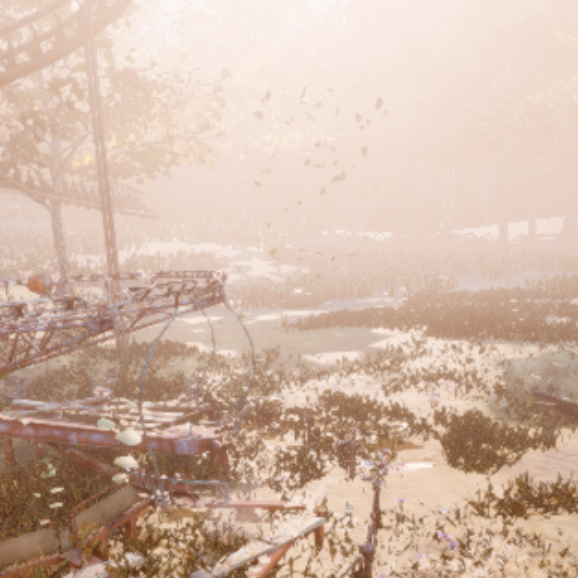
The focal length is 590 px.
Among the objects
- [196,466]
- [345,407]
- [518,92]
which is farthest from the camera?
[518,92]

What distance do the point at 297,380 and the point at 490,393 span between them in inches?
217

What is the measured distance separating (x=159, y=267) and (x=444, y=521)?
3690 cm

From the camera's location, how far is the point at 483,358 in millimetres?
17988

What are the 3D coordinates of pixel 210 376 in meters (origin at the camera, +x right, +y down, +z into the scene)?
(-2.64, 2.99, 19.06)

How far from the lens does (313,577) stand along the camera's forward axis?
749cm

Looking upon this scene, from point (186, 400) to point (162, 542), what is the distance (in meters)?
3.54

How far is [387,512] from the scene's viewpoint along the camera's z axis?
9.11 m

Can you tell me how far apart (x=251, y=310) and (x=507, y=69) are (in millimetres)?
38446

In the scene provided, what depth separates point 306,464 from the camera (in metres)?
11.7

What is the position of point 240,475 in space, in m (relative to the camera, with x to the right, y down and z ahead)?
(-0.94, 3.54, 10.59)

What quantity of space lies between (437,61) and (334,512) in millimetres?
58655

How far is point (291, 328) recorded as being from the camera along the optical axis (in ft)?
88.9

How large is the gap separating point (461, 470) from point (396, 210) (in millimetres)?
63910

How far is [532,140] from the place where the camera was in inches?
2255

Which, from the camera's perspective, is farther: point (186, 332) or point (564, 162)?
point (564, 162)

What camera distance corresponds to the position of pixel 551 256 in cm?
5639

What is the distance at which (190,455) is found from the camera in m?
12.5

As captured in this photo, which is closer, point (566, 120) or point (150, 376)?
point (150, 376)

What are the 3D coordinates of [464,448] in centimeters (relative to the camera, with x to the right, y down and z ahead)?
(357, 335, 1208)

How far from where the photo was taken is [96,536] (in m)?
7.49

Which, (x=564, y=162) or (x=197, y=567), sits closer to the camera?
(x=197, y=567)

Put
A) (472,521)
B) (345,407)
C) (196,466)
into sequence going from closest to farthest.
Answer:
(472,521) < (196,466) < (345,407)
